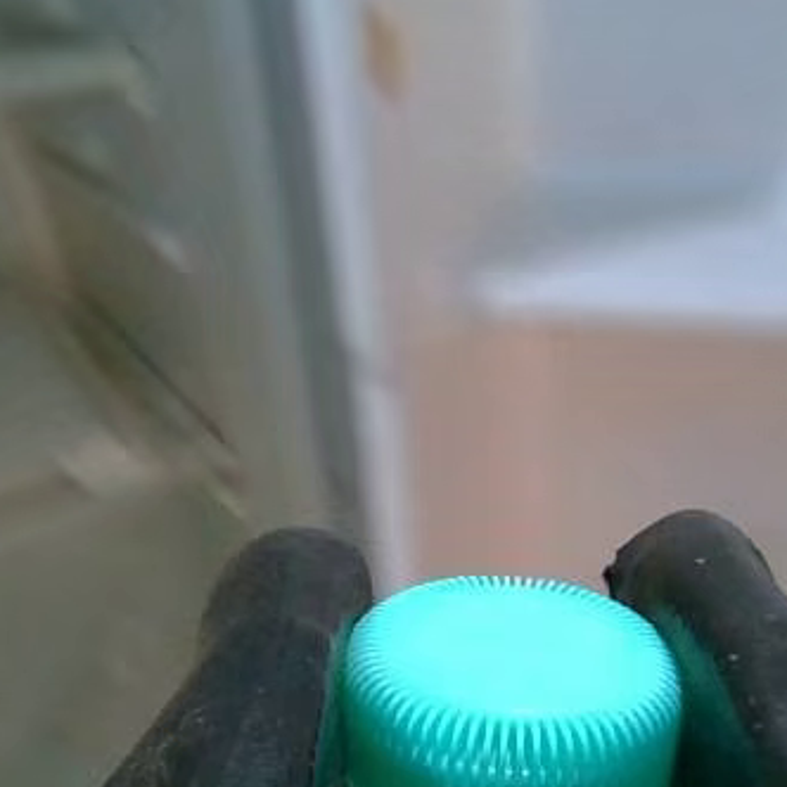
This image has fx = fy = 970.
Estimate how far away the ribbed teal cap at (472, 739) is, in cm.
7.7
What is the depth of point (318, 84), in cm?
24.9
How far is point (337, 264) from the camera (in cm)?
27.3
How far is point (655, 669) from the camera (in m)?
0.078
